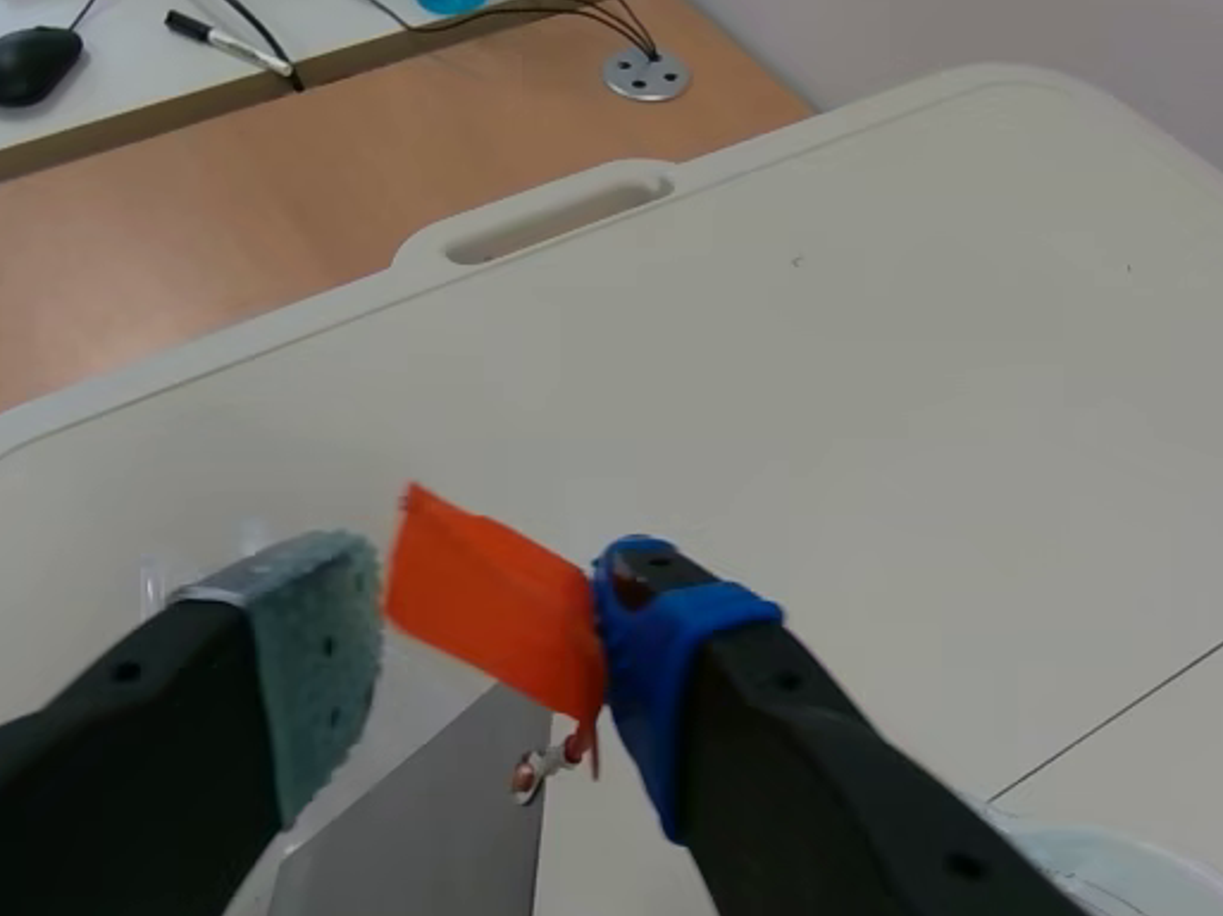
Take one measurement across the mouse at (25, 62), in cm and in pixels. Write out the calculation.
Actual size: about 5.5 cm
Endpoints: (1, 38), (52, 89)
Apparent size = sqrt((52 - 1)^2 + (89 - 38)^2) = 72 px
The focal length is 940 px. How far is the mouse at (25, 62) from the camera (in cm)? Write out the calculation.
Depth = focal length * actual size / apparent size = 940 * 5.5 / 72 = 71.8 cm
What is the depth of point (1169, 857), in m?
0.252
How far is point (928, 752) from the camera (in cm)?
26.6
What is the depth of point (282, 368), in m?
0.327
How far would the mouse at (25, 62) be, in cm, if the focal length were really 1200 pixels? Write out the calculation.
Depth = focal length * actual size / apparent size = 1200 * 5.5 / 72 = 91.7 cm
